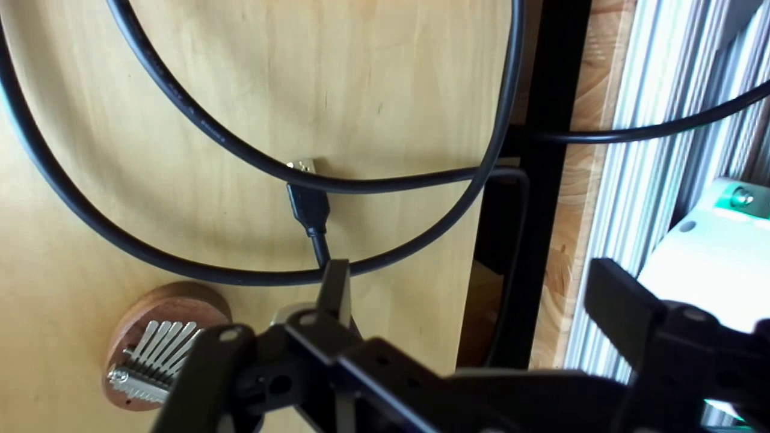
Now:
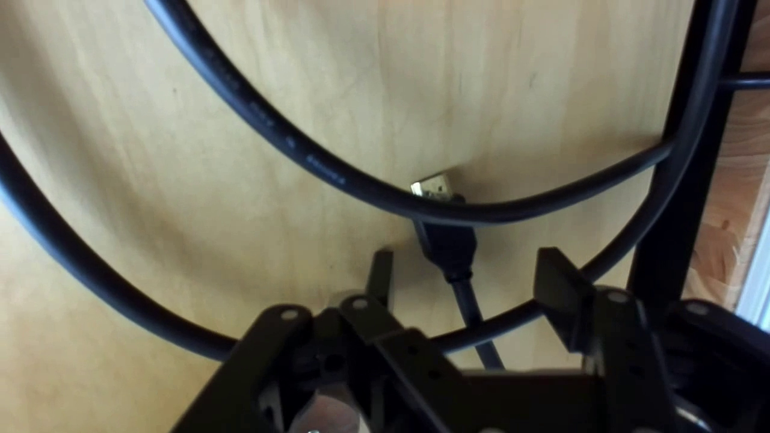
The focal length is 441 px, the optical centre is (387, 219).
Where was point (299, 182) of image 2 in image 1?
[207, 148]
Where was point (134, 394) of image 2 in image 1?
[68, 279]
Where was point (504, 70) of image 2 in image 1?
[358, 98]
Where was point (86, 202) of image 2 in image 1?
[62, 136]
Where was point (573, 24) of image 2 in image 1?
[409, 76]
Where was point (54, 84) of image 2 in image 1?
[56, 61]
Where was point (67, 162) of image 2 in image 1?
[54, 108]
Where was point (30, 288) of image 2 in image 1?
[14, 186]
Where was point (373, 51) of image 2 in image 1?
[264, 72]
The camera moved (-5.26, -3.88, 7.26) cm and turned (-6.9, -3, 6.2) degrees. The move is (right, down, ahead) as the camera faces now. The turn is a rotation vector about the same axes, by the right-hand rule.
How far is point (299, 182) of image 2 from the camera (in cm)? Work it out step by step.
Match in image 1: (207, 148)
Lens distortion: small
With the camera's turn undone = (207, 148) rotated by (6.9, 3, -6.2) degrees = (220, 113)
Parallax in x = 220 - 299 = -79 px
Pixels from centre = 220 - 387 = -167 px
Depth = (focal length * move right - pixels from centre * move ahead) / parallax = (441 * (-5.26) - (-167) * 7.26) / (-79) = (-2319.66 - (-1212.42)) / (-79) = -1107.24 / (-79) = 14.0 cm
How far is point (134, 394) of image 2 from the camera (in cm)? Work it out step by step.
Match in image 1: (68, 279)
Lens distortion: small
With the camera's turn undone = (68, 279) rotated by (6.9, 3, -6.2) degrees = (111, 256)
Parallax in y = 256 - 394 = -138 px
Pixels from centre = 256 - 219 = 37 px
Depth = (focal length * move down - pixels from centre * move ahead) / parallax = (441 * (-3.88) - 37 * 7.26) / (-138) = (-1711.08 - 268.62) / (-138) = -1979.7 / (-138) = 14.3 cm
